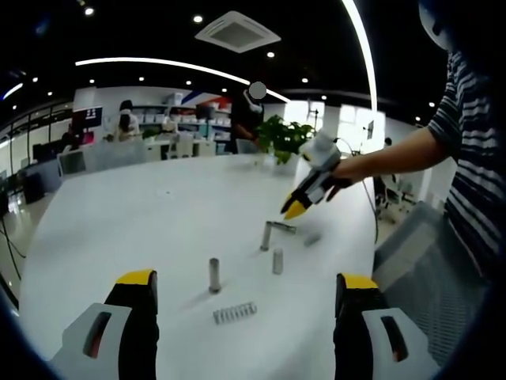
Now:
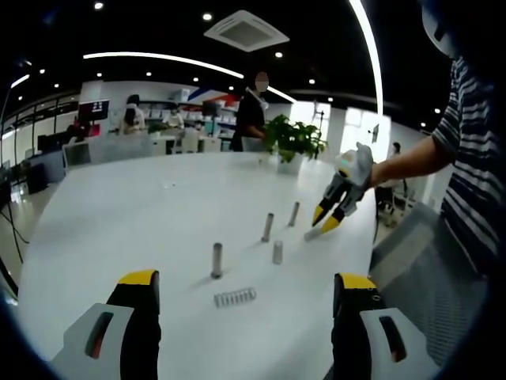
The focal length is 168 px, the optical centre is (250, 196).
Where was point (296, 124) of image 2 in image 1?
[291, 124]
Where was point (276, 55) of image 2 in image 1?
[268, 55]
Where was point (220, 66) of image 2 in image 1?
[213, 68]
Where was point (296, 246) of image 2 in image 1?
[296, 253]
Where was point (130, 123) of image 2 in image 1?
[124, 129]
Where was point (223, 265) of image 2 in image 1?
[221, 280]
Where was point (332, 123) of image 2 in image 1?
[326, 121]
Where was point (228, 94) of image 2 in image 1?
[222, 96]
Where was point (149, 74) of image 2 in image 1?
[141, 78]
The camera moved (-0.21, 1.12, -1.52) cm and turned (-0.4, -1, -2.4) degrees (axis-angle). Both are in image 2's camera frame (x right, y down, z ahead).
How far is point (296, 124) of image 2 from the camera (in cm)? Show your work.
Same point in image 1: (291, 124)
Lens distortion: too large to triangulate
Estimated depth ≈ 84.9 cm
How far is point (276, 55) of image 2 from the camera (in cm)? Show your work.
Same point in image 1: (268, 55)
Lens distortion: too large to triangulate
Estimated depth ≈ 272.1 cm
